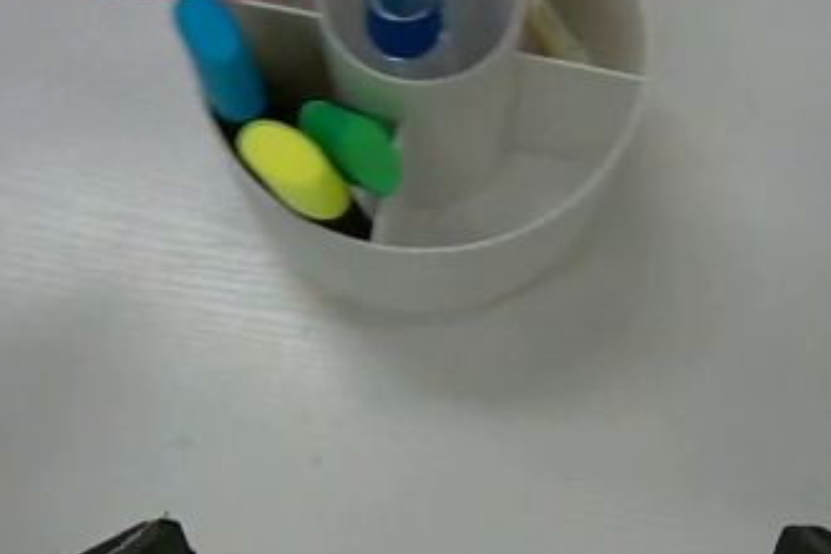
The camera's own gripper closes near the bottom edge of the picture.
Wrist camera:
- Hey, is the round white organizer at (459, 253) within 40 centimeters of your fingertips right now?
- Yes
